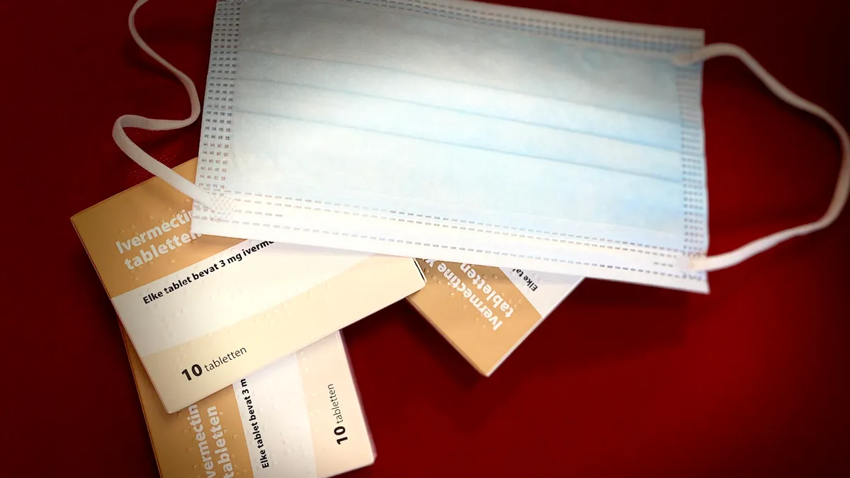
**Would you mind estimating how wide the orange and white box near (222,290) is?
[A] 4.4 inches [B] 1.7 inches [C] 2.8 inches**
A

